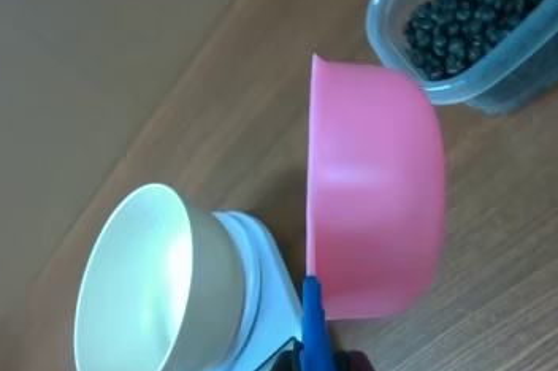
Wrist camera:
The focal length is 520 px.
For a two-finger grasp, how wide is the pink scoop? Tell me briefly. -> Probably around 3.3 cm.
What's the span of the pink scoop along its longest direction? Tell me briefly. -> 6.6 cm.
Tell me the distance from the camera to the white bowl. Answer in a sentence. -> It's about 45.1 cm away.
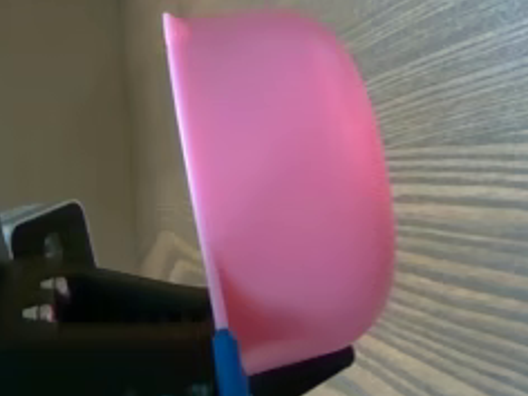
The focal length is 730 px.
Tell me the distance from the camera to the pink scoop. Answer in a sentence. -> It's about 12.3 cm away.
